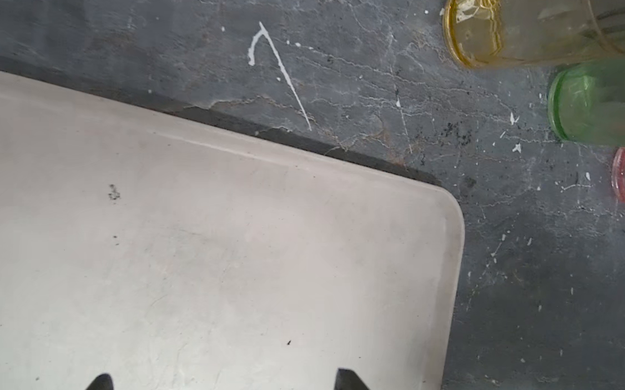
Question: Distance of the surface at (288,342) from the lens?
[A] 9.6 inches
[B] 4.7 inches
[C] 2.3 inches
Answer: A

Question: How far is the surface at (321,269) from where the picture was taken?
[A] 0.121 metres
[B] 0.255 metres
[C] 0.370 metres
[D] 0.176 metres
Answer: B

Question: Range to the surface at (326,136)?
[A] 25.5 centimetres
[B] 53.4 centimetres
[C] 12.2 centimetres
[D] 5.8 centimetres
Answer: A

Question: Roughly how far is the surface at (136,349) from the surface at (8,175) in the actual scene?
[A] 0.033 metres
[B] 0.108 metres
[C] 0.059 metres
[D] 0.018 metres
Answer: B

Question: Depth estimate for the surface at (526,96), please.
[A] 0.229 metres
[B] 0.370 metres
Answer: B

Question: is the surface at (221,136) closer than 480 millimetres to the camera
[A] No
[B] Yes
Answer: B

